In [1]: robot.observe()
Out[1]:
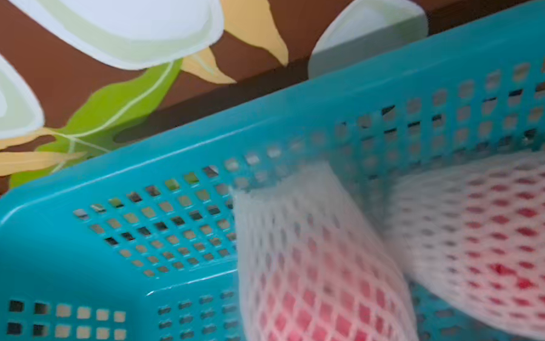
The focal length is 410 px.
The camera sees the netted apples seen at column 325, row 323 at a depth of 16.9 cm.
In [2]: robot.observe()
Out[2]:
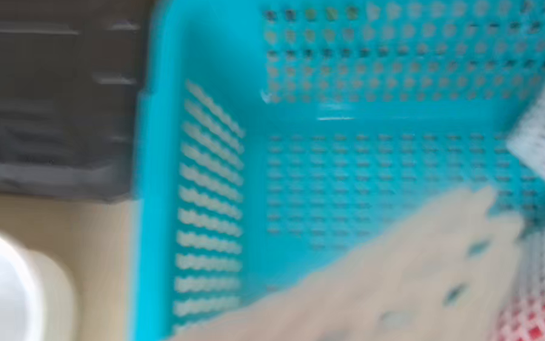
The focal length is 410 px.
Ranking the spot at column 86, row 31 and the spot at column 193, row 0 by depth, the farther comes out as the spot at column 86, row 31.
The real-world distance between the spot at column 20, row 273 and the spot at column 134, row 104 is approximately 11.2 cm.
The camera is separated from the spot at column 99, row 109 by 23.7 cm.
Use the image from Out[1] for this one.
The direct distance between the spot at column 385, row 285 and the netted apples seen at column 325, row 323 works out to 3.0 cm.
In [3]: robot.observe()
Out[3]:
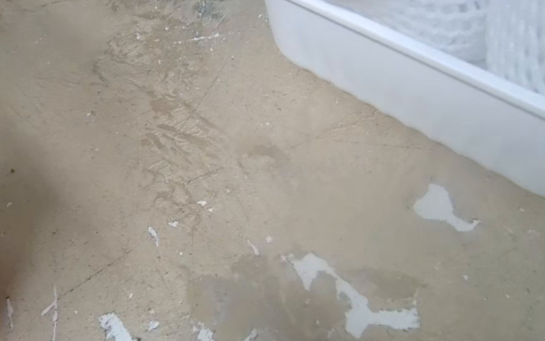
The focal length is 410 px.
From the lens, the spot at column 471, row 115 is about 19.6 cm away.
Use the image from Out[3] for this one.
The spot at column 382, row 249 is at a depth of 21.0 cm.
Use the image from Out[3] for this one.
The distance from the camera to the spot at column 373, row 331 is 19.0 cm.
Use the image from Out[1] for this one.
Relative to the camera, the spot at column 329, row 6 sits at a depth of 20.0 cm.
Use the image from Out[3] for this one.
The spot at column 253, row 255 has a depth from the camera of 21.6 cm.
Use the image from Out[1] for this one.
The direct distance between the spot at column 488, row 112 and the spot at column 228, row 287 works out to 16.6 cm.
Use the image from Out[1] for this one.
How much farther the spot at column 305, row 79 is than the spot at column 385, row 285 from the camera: 6.3 cm.
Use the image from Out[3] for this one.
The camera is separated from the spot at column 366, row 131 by 24.9 cm.
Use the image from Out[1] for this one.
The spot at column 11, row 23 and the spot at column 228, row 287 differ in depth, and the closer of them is the spot at column 11, row 23.
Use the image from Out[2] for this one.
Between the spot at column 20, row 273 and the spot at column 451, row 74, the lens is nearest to the spot at column 20, row 273.
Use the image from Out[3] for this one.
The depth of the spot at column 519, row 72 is 17.2 cm.
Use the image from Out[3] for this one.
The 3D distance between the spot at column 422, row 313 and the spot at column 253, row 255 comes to 8.6 cm.
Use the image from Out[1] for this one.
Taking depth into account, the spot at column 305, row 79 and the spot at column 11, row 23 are 14.6 cm apart.
